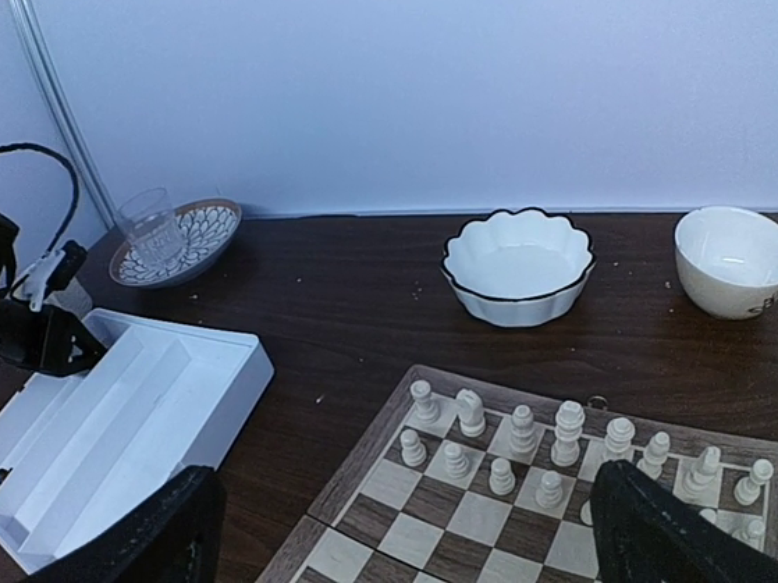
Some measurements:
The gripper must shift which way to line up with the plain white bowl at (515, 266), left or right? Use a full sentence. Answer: From the hand's current position, the plain white bowl at (515, 266) is to the right.
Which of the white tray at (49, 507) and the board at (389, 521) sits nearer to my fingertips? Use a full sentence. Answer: In the comparison of the white tray and the board, the gripper's nearest is the board.
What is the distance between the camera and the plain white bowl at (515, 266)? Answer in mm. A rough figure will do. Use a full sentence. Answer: The camera is separated from the plain white bowl at (515, 266) by 457 mm.
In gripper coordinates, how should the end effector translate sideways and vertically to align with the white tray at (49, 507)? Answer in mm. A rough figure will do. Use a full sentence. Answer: To center the white tray at (49, 507) on the tool axis, the gripper moves 285 mm to the left and 213 mm down.
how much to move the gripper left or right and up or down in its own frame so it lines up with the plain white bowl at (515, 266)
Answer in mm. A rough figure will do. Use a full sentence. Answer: To line the gripper up with the plain white bowl at (515, 266) in its own frame, it should move 110 mm to the right and 115 mm down.
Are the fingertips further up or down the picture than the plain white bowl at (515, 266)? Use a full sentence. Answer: The fingertips are further down in the picture.
